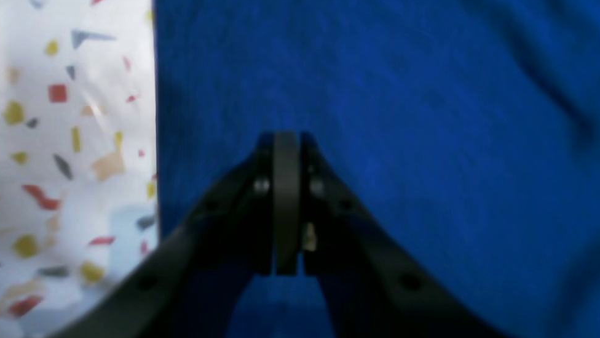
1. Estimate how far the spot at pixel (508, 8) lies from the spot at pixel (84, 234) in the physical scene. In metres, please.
Around 0.251m, point to point.
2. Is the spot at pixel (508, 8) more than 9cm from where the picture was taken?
yes
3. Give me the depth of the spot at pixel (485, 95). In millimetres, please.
Estimated at 177mm.
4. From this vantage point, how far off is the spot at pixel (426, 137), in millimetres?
Approximately 178mm.
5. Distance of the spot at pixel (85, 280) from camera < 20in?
yes
